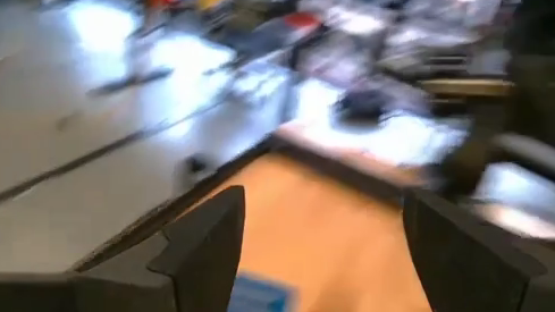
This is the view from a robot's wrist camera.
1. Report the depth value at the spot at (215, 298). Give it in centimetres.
8 cm.
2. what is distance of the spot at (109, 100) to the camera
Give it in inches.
110 in.
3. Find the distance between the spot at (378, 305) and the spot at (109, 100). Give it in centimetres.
276 cm.
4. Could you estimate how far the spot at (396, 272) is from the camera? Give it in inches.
23 in.
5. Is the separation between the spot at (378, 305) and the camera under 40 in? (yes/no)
Yes.
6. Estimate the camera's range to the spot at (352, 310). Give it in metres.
0.50 m.
